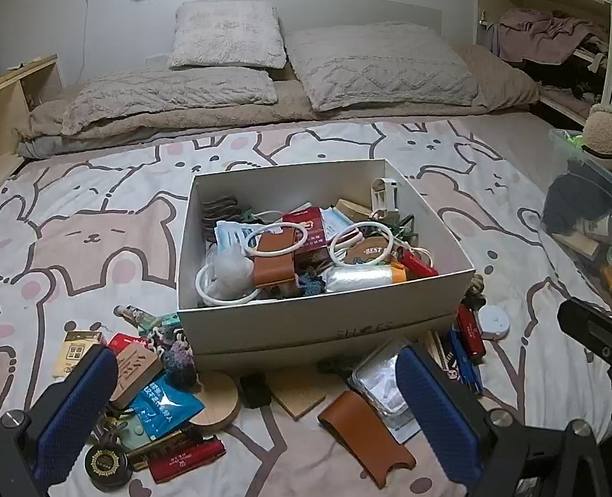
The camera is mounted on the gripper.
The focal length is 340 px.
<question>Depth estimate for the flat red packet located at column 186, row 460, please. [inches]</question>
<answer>Somewhere near 10.3 in.</answer>
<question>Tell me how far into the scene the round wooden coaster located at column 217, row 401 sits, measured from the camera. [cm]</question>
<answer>31.1 cm.</answer>
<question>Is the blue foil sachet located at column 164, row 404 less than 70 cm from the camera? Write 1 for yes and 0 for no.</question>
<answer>1</answer>
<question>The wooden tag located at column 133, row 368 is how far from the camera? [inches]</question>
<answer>Close to 12.2 in.</answer>
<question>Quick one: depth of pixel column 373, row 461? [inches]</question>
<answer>Close to 10.6 in.</answer>
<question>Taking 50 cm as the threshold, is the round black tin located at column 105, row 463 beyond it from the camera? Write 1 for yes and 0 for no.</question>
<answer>0</answer>
